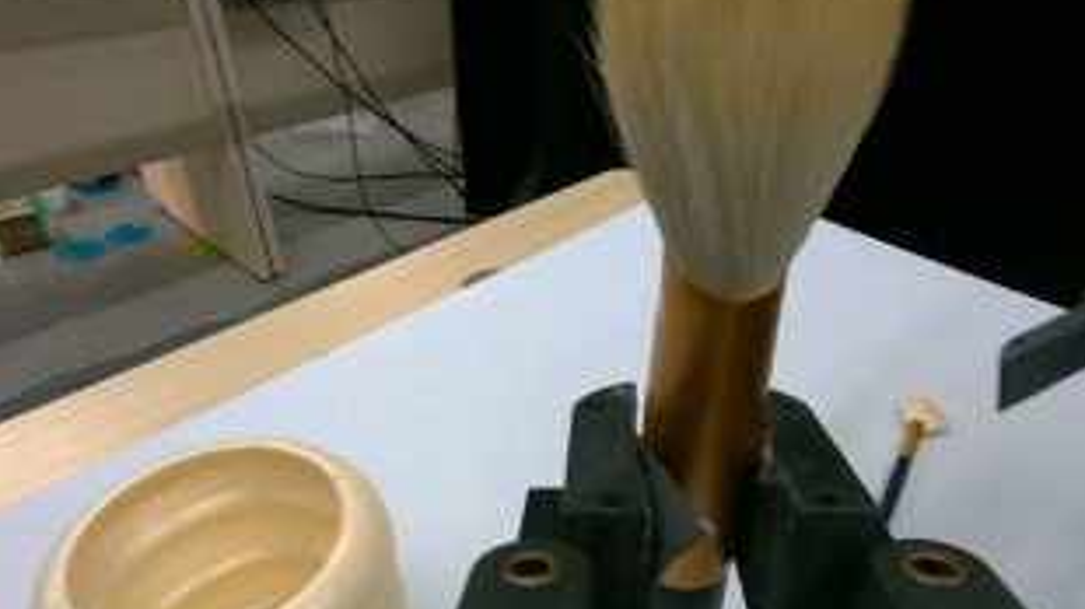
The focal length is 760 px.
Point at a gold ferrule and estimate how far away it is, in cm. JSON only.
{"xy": [712, 330], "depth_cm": 8.4}
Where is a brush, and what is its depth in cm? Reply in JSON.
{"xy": [743, 57], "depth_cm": 6.5}
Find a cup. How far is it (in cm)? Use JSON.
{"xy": [222, 565], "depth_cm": 28.0}
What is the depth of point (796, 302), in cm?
53.7
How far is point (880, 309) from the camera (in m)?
0.535
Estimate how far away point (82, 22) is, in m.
1.277
